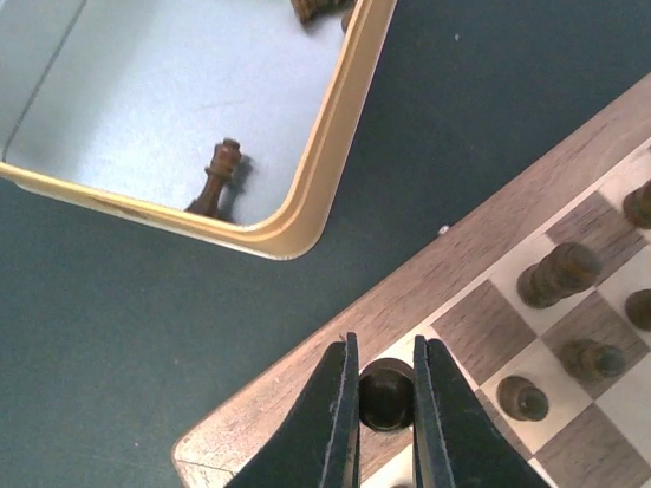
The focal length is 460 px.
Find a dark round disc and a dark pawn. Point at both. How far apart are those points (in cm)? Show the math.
Dark round disc: pixel (388, 382), depth ~ 8.9 cm
Dark pawn: pixel (571, 268), depth ~ 13.8 cm
Offset across the image ~ 5.9 cm
Depth offset = 13.8 - 8.9 = 4.9 cm
Distance = sqrt(offset across the image**2 + depth offset**2) = sqrt(5.9**2 + 4.9**2) = 7.7 cm
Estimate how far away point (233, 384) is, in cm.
20.8
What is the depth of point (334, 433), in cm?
5.9
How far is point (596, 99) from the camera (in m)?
0.24
